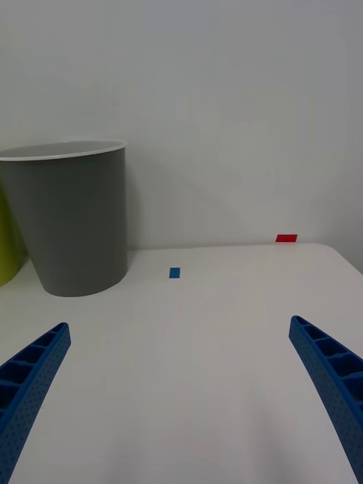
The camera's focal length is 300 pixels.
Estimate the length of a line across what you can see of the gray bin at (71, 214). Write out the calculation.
Actual size ≈ 28.0 cm
Edge pixels: (62, 143), (65, 296)
Size in the image = √((65 - 62)² + (296 - 143)²) = 153 px
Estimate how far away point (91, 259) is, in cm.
47.5
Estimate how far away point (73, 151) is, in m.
0.55
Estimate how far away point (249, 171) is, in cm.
58.3
